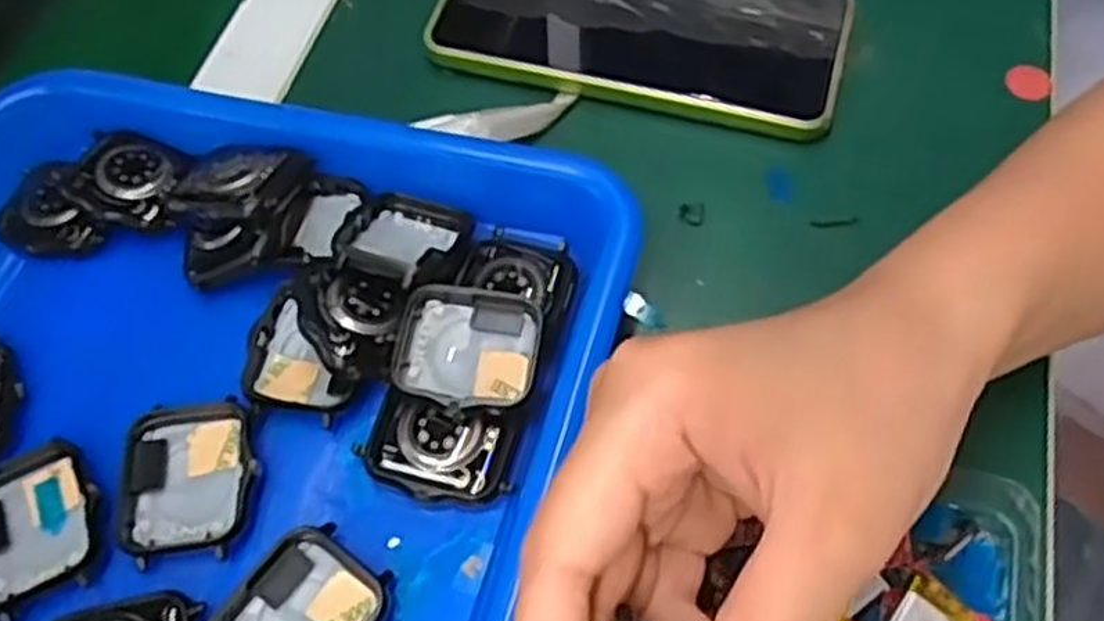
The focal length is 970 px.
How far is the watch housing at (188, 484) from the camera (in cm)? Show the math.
Edges: (221, 401), (221, 556)
Real size ≈ 4.5 cm
Apparent size = 556 − 401 = 155 px
Depth = focal length × real size ÷ apparent size = 970 × 4.5 ÷ 155 = 28.2 cm
